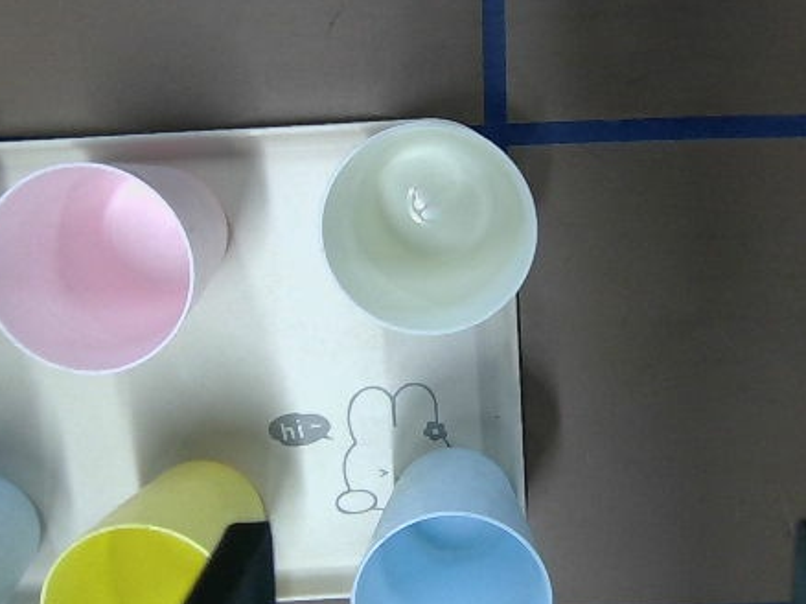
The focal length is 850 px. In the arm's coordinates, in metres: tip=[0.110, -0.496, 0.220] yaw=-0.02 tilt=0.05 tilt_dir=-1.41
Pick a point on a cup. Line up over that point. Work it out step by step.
Cup: at (453, 592)
Where the gripper would land: (499, 280)
Gap right in the image ≈ -0.020 m
Gap up in the image ≈ -0.134 m
Image right, in the arm's axes = (cos(yaw), sin(yaw)) = (cos(-0.02), sin(-0.02)) = (1.000, -0.020)
Image up, in the arm's axes = (-sin(yaw), cos(yaw)) = (0.020, 1.000)
Move = gap right * image right + gap up * image up = -0.020 * (1.000, -0.020) + (-0.134) * (0.020, 1.000) = (-0.023, -0.134) m
Target = tip + move = (0.110, -0.496) + (-0.023, -0.134) = (0.087, -0.630) m
Length of the move = sqrt((-0.023)^2 + (-0.134)^2) = 0.136 m
Lined up already (within 0.02 m)? 0.136 >= 0.02, so no
